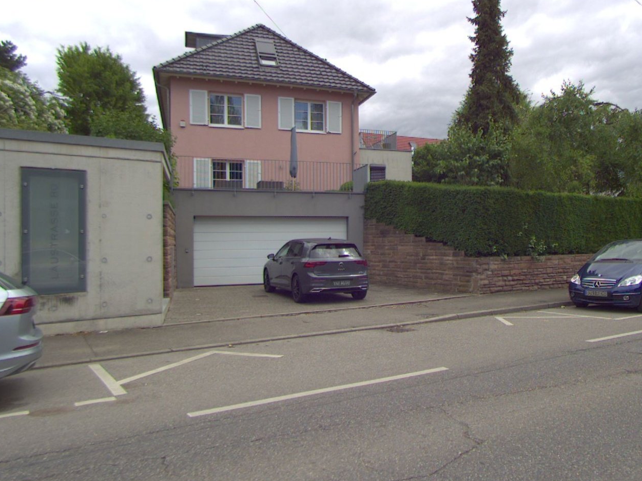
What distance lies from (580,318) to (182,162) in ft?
56.7

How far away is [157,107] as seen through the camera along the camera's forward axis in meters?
27.8

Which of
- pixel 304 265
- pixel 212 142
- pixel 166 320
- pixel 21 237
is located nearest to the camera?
pixel 21 237

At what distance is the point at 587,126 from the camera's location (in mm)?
18199

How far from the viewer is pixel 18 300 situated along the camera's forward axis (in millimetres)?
5031

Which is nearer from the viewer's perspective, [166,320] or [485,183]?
[166,320]

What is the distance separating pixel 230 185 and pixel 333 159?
8525mm

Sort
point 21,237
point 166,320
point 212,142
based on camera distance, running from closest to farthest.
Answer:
point 21,237, point 166,320, point 212,142

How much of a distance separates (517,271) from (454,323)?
562 cm

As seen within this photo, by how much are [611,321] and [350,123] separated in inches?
670

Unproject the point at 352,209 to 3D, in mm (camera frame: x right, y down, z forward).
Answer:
(1075, -1017, 17115)

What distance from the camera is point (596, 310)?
1007 centimetres

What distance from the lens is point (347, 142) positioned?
2369 centimetres

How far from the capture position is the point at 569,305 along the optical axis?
11.1 meters

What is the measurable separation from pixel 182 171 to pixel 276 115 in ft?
15.4

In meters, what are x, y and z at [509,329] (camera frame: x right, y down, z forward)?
(3.09, 1.42, 8.07)

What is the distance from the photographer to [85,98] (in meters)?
36.4

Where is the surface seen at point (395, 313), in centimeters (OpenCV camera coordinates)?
(146, 137, 979)

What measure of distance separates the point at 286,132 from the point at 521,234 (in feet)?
41.0

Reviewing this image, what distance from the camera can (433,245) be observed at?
46.4ft

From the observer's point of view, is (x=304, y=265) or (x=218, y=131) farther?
(x=218, y=131)

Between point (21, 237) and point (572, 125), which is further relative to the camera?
point (572, 125)

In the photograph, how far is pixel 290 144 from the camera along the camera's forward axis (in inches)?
747
